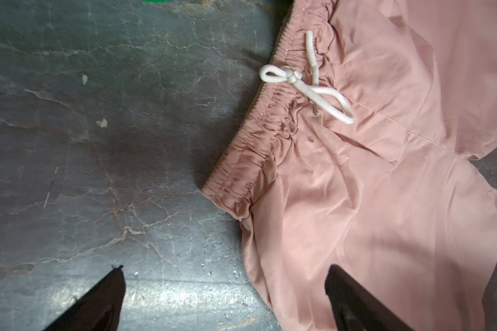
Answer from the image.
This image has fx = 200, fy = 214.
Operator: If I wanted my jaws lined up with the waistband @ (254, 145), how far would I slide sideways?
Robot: right: 2.4 centimeters
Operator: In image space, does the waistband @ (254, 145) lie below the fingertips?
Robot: nope
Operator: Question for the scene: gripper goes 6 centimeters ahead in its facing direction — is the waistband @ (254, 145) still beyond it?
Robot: yep
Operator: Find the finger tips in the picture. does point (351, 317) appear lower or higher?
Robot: lower
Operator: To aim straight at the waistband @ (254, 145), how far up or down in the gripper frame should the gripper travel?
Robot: up: 2.7 centimeters
